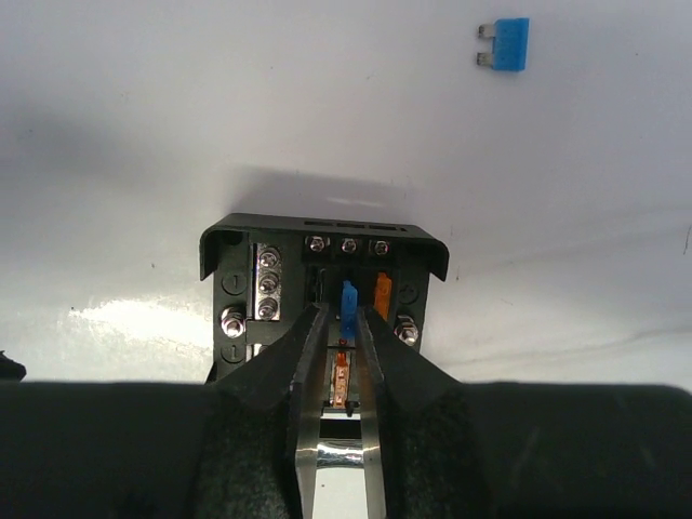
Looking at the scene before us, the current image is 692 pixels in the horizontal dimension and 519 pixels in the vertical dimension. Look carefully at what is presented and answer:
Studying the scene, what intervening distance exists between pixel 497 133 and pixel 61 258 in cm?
18.9

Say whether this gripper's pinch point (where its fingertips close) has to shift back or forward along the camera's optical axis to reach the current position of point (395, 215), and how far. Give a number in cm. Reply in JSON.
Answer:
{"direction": "forward", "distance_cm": 3.2}

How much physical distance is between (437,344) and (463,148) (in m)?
0.09

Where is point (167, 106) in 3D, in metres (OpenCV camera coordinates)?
(-0.071, -0.060, 0.164)

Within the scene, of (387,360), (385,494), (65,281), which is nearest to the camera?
(385,494)

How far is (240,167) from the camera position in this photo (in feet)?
0.56

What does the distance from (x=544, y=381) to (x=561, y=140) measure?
114 millimetres

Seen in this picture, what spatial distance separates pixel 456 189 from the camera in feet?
0.59

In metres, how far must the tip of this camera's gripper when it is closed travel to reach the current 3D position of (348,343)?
0.02

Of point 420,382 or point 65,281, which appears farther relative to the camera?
point 65,281

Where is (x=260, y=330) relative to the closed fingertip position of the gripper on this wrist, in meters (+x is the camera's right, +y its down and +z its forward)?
(-0.028, 0.007, 0.009)

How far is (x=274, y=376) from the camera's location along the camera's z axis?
0.270 feet

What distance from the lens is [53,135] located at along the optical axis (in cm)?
16.3

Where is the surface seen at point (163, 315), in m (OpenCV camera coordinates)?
(-0.081, 0.023, 0.185)

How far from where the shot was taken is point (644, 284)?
19.8 centimetres

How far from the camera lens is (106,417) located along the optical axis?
32 millimetres

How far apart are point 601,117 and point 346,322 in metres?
0.14

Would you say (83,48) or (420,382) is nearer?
(420,382)

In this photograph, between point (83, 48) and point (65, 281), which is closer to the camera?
point (83, 48)

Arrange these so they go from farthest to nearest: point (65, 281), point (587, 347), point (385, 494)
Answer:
1. point (587, 347)
2. point (65, 281)
3. point (385, 494)

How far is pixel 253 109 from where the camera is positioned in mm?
166

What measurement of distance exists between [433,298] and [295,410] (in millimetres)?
136

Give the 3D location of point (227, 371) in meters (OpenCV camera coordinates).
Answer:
(-0.047, 0.042, 0.164)

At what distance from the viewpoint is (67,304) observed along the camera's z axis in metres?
0.18

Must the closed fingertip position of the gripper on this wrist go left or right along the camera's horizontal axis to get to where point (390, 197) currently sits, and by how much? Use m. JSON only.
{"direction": "right", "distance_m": 0.023}

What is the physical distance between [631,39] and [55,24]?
0.22m

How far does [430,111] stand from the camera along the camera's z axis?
0.17m
